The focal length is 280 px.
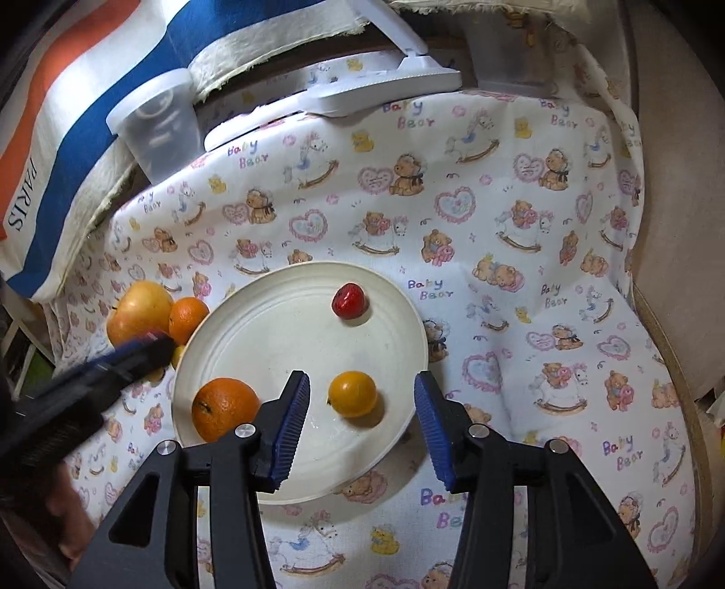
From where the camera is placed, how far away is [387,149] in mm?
189

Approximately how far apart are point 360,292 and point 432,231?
0.295 ft

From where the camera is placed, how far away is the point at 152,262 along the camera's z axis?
0.904 ft

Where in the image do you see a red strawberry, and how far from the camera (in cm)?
(349, 300), 20.7 cm

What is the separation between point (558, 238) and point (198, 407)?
0.305m

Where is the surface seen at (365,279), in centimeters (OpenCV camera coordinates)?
(0.2, -2.1, 22.2)

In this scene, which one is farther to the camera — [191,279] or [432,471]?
[191,279]

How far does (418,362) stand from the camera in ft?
0.521

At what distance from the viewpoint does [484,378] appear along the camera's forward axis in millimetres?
163

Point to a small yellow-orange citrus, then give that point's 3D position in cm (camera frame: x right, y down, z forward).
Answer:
(352, 393), at (-0.6, 4.8, 14.7)

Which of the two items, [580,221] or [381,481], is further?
[580,221]

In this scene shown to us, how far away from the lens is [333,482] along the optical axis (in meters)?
0.120

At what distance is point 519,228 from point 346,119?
0.166 meters

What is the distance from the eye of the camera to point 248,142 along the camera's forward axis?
0.187m

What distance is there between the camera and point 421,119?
170 mm

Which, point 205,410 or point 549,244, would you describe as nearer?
point 205,410

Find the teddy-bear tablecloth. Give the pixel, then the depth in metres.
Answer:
(521, 272), 0.218 metres

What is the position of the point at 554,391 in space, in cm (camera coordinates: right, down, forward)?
(13.3, 5.9, 15.3)

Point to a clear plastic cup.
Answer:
[157, 125]

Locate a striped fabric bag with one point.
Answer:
(68, 150)

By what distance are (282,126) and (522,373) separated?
265 millimetres

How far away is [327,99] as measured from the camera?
5.87 inches
